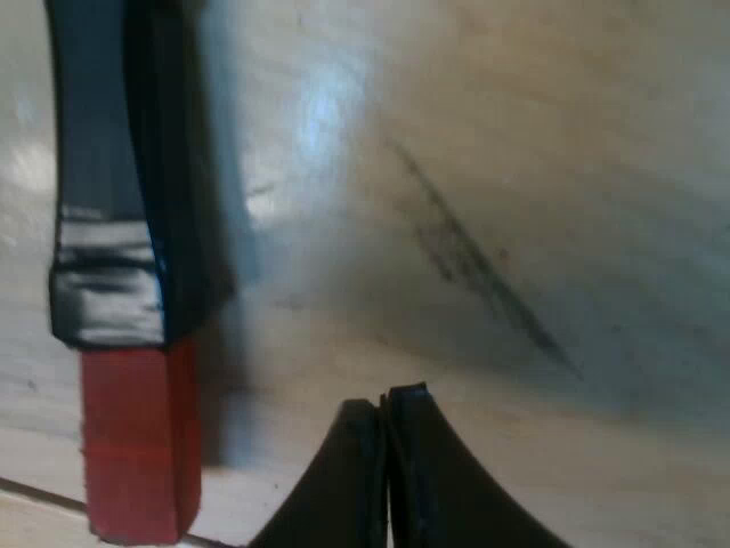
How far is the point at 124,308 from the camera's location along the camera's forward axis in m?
0.14

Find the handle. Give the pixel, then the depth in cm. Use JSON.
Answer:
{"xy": [108, 171], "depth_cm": 13.3}

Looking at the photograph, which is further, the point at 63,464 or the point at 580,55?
the point at 63,464

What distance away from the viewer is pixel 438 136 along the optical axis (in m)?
0.15

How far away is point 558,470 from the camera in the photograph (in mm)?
170

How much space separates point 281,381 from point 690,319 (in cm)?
9.6

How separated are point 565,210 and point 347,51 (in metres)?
0.06

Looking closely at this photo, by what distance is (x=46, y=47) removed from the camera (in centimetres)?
15.2

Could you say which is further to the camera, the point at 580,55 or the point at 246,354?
the point at 246,354

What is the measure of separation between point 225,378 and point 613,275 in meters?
0.09

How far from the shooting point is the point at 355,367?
16.7 centimetres

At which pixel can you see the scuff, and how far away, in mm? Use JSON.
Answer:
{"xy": [479, 263], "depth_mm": 157}

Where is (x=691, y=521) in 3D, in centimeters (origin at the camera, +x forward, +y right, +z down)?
(17.1, 7.7, 5.7)

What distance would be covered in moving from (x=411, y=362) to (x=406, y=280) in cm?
2.0

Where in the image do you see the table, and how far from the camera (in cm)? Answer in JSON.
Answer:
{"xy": [593, 137], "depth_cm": 14.8}

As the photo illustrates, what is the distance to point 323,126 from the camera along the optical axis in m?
0.15

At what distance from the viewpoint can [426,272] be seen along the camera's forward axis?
159mm

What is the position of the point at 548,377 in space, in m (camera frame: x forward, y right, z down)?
(0.164, 0.041, 0.021)

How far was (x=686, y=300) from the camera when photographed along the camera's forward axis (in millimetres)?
156

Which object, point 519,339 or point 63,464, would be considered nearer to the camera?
point 519,339
